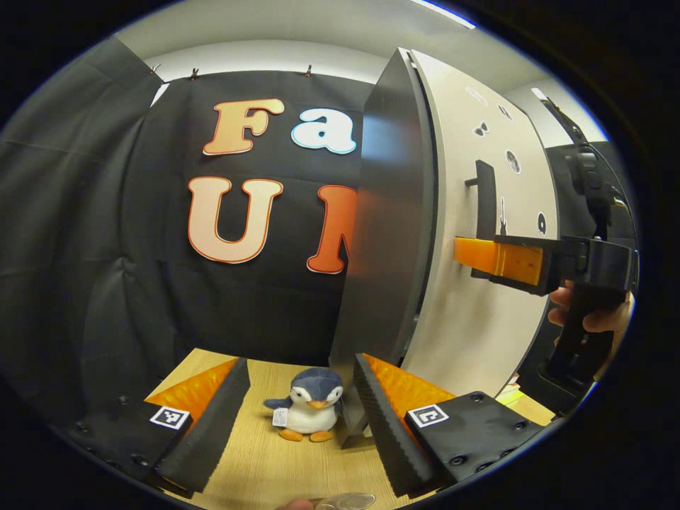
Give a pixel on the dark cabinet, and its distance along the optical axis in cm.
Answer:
[389,248], 36.1 cm

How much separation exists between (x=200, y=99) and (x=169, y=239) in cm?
69.4

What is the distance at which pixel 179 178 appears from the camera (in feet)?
2.043

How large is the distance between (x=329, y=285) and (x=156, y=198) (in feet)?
2.335

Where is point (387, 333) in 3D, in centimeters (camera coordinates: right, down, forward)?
(7.1, 12.7, 31.0)

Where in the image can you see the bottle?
[346, 501]

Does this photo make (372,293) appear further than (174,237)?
No

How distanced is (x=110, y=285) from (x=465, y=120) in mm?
1046

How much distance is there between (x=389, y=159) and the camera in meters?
0.388

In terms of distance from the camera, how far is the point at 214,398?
3.12 inches

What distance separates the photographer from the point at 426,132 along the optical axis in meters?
0.256

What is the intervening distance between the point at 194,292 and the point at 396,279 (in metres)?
0.682

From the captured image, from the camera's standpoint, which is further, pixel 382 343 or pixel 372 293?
pixel 372 293

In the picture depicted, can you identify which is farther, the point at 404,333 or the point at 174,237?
the point at 174,237

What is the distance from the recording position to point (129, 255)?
0.543 m

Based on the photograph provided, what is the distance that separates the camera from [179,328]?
2.199ft

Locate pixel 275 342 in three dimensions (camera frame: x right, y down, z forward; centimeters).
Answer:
(-21.9, 35.5, 73.7)

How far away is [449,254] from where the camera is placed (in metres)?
0.261

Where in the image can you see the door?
(485, 234)

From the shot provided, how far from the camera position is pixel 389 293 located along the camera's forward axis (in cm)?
33.3
